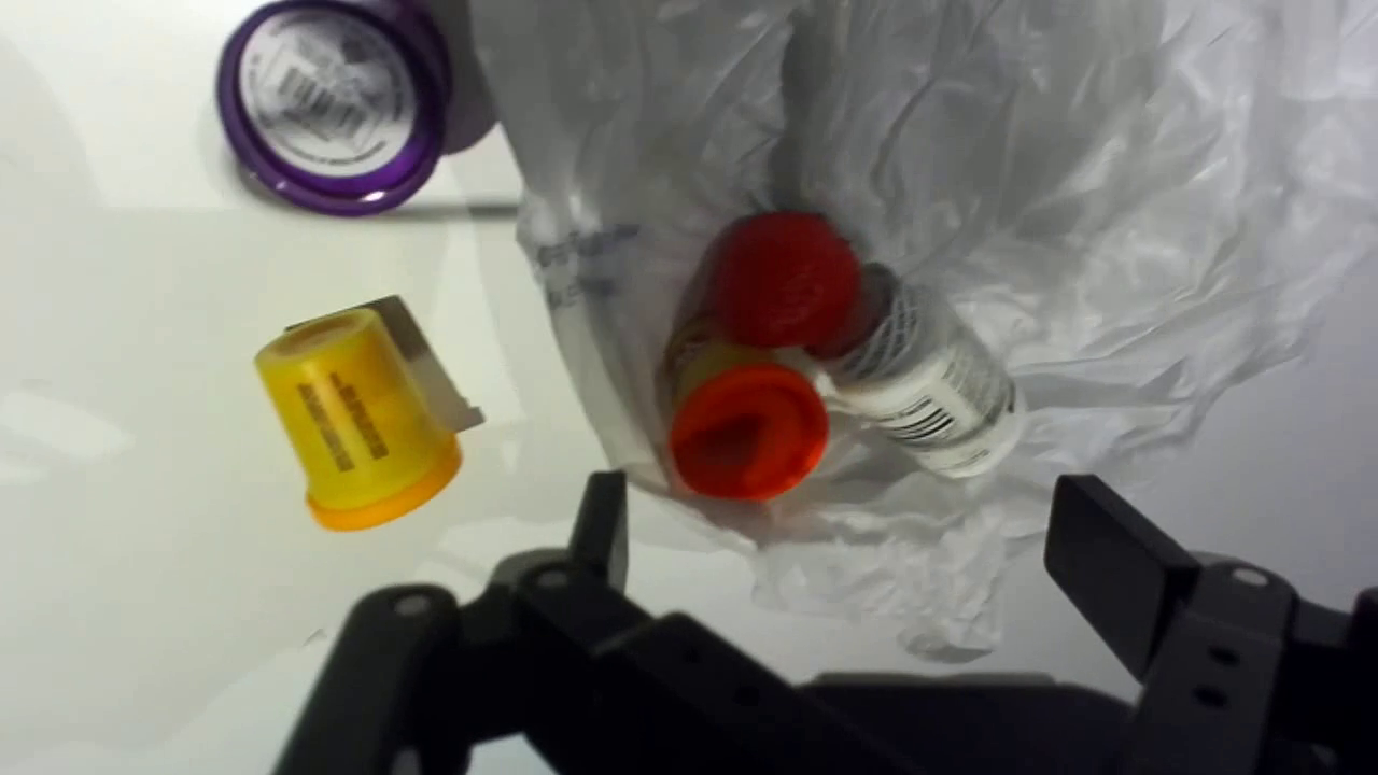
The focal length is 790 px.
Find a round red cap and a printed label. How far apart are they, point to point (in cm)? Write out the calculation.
Round red cap: pixel (787, 276), depth ≈ 24.6 cm
Printed label: pixel (327, 89), depth ≈ 17.1 cm
Difference across the image ≈ 11.3 cm
Depth difference = 24.6 - 17.1 = 7.5 cm
Straight-line distance = √(difference across the image² + depth difference²) = √(11.3² + 7.5²) = 13.6 cm
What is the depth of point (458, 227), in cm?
25.2
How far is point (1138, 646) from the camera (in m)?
0.130
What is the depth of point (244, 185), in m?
0.232
